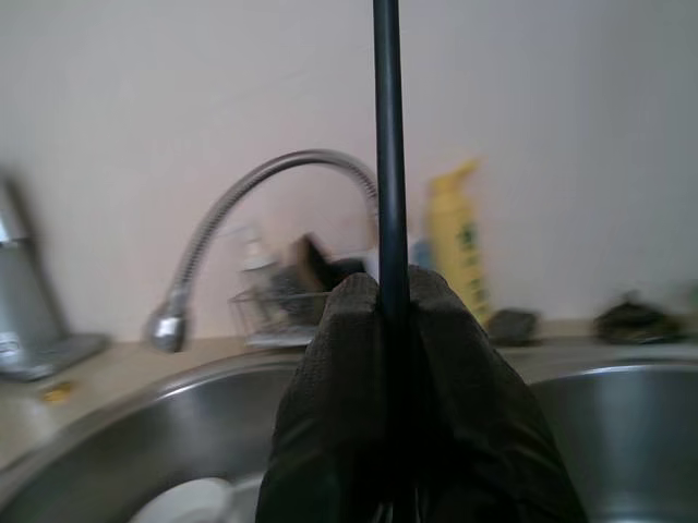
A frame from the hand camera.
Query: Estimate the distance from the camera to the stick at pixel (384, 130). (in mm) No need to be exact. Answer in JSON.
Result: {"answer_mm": 81}
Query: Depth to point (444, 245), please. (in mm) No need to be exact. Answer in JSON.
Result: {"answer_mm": 468}
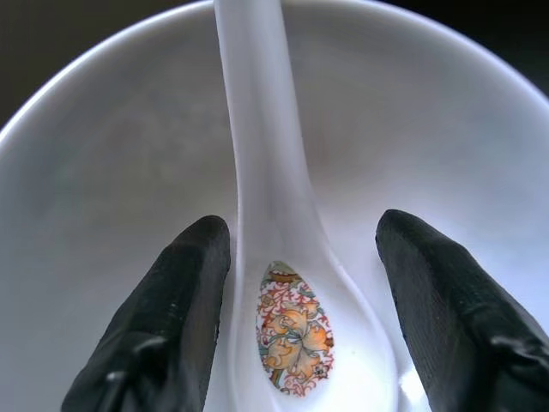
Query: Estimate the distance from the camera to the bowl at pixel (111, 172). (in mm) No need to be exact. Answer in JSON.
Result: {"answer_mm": 97}
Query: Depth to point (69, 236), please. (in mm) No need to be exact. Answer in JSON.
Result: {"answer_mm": 94}
